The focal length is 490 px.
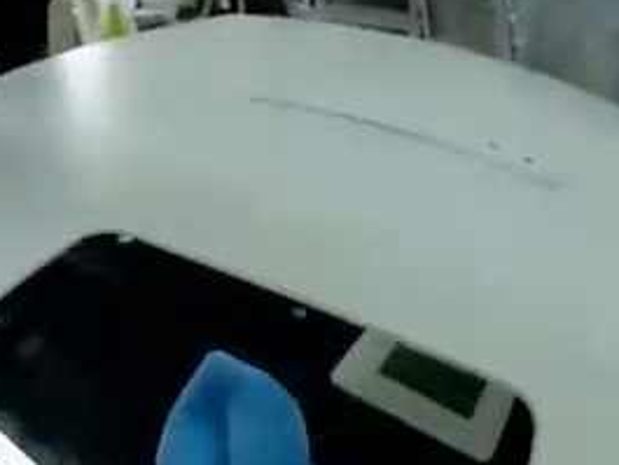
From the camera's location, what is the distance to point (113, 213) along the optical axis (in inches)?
10.56

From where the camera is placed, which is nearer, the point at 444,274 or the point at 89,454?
the point at 89,454

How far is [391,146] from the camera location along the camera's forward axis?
0.39 m

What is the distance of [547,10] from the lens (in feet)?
2.77

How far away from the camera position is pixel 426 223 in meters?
0.29

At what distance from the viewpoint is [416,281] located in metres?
0.24

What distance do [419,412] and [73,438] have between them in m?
0.12

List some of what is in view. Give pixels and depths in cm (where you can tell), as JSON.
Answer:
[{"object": "single dark mirror", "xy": [129, 375]}, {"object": "white table", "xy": [409, 206], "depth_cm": 30.3}]

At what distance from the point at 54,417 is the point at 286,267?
12.7cm

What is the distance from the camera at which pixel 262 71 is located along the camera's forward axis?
580 mm

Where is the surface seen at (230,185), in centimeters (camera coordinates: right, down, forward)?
(-4.8, -2.9, 30.5)

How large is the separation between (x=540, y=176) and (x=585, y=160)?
120 mm

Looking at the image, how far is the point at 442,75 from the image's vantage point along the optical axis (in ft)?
2.21

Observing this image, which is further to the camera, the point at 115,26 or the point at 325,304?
the point at 115,26

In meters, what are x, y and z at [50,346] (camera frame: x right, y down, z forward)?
(-0.102, 0.043, 0.172)

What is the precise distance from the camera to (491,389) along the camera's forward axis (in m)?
0.18

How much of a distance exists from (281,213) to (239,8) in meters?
3.71

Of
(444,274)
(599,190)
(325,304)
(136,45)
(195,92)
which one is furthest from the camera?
(136,45)
